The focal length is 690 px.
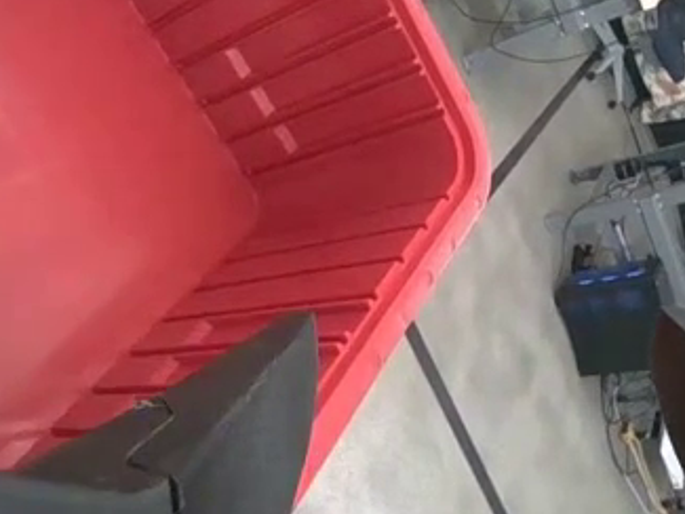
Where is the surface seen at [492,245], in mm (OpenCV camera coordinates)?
(626, -49, 2811)

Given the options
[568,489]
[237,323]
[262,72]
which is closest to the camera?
[237,323]

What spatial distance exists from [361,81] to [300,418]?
381 millimetres

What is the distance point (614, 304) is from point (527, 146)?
33.69 inches

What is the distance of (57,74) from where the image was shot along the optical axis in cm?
45.3

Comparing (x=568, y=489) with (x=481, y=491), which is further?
(x=568, y=489)

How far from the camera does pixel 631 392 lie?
3468 mm

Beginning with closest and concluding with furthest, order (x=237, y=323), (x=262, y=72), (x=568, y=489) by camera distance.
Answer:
(x=237, y=323) → (x=262, y=72) → (x=568, y=489)

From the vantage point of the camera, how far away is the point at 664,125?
4.619m

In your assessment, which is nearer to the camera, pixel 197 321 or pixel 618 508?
pixel 197 321

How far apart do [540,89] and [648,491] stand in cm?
220.1

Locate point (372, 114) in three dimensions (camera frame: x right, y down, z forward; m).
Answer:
(0.021, -0.097, 0.465)

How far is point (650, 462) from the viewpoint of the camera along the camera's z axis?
3.533 metres

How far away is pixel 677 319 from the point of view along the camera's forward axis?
9.6cm

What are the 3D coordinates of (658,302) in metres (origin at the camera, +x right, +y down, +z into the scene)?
(1.402, 0.203, 2.919)

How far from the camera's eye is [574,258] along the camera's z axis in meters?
3.401

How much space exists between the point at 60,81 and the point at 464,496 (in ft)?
7.267

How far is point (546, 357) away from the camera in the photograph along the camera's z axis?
3.021 meters

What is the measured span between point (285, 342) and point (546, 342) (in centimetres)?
312.2

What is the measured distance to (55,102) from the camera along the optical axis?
450 mm

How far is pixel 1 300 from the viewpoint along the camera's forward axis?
0.410 meters

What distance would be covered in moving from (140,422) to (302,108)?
433 millimetres

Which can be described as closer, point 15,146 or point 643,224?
point 15,146
